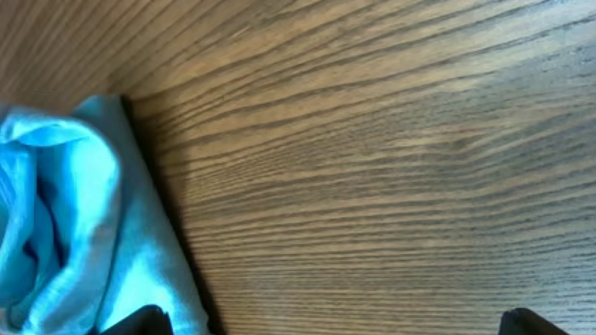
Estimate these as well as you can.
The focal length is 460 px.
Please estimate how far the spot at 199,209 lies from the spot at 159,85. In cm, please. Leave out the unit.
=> 7.3
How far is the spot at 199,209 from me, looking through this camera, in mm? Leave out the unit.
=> 273
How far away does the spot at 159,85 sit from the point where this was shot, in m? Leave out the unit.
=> 0.263
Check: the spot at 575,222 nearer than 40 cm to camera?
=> yep
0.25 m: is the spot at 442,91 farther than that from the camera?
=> nope
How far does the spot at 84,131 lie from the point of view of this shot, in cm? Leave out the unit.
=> 23.7
